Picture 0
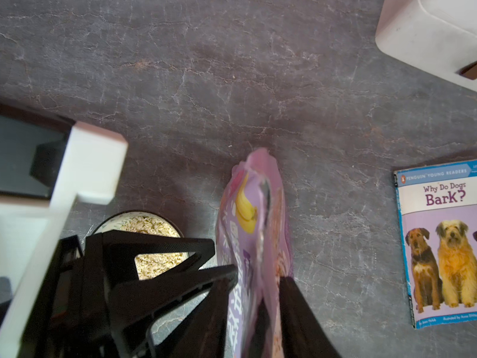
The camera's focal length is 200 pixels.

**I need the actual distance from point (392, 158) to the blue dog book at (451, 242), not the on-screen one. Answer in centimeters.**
About 15.0 cm

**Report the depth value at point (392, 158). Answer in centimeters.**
About 30.2 cm

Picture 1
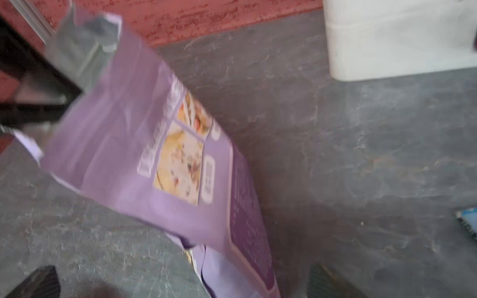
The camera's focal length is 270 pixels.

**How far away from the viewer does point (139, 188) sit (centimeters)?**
About 13.6 cm

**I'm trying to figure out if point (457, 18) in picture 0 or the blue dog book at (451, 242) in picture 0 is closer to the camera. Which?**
Point (457, 18) in picture 0

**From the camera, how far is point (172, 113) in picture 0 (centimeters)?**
About 29.5 cm

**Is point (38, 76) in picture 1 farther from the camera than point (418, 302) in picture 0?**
No

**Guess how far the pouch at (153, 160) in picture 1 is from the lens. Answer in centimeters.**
About 14.4 cm

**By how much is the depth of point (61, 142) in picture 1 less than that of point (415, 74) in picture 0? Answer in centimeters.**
19.7 cm

